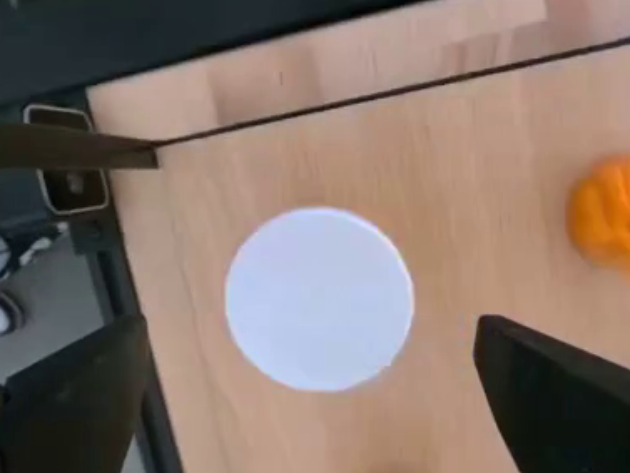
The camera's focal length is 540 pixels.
Input: What's the additional depth of the spot at (418, 442) compared with the spot at (612, 201)? Give it in cm. Roughly is fine. Reply in plain English.
Output: The spot at (418, 442) is 3 centimetres farther back.
Input: Which is at less depth: the spot at (172, 144) or the spot at (126, 276)? Reply in plain English.
Output: The spot at (172, 144), by the look of it.
Input: Which sits in front relative to the camera, the spot at (385, 136) or the spot at (560, 40)? Reply in plain English.
Output: That's the spot at (385, 136).
Input: Checking: how far is the spot at (241, 184) from my camera right now? Give it in cm. Roughly is fine. Reply in plain English.
Output: The camera is 19 centimetres from the spot at (241, 184).
